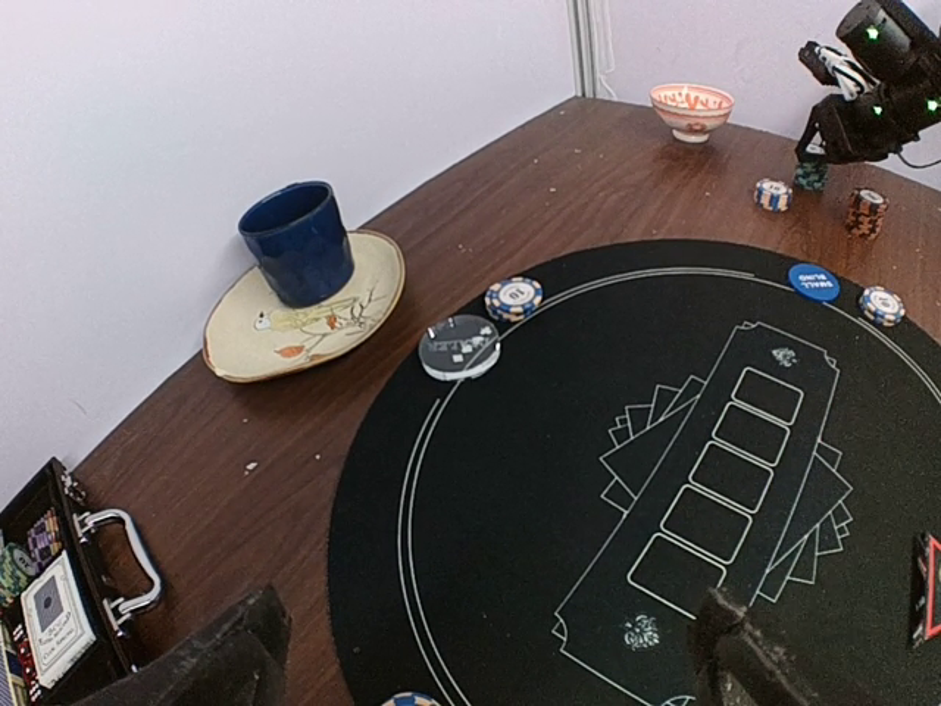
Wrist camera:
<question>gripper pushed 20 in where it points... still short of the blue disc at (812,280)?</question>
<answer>no</answer>
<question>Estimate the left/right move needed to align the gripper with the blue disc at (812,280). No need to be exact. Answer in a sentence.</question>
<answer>It's 11 in to the right.</answer>
